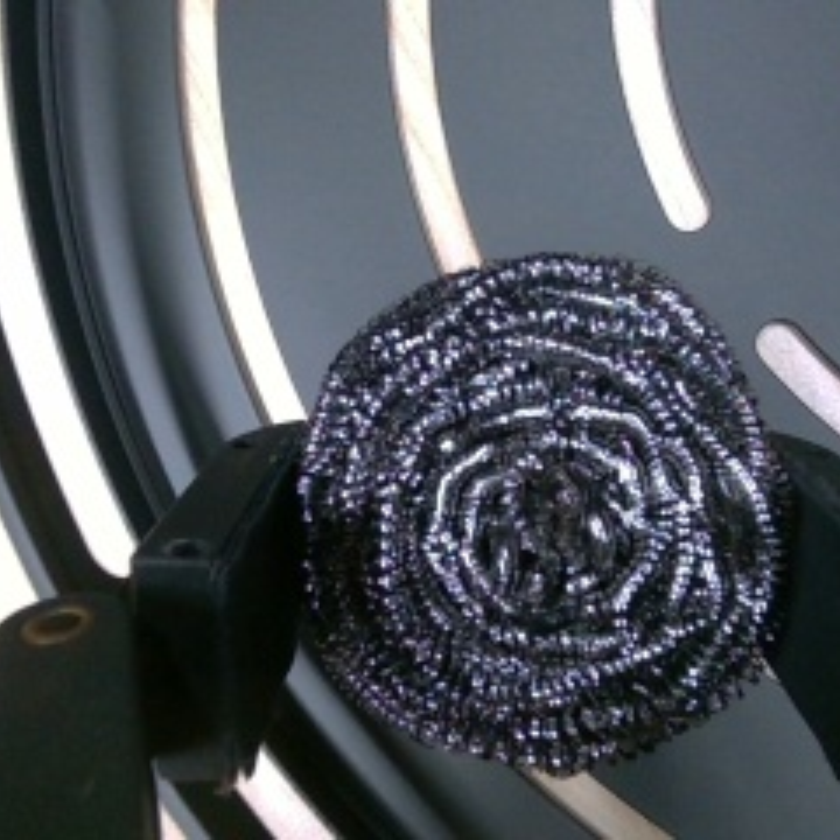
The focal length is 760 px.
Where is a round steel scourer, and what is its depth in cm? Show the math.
Location: (544, 484)
Opposite edges: (546, 257), (546, 768)
Span in the image = 768 − 257 = 511 px
True span ≈ 4.9 cm
Distance = focal length × true span / span in the image = 760 × 4.9 / 511 = 7.3 cm
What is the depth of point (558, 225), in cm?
13.6
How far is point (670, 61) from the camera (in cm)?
13.4
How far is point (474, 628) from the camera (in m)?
0.070
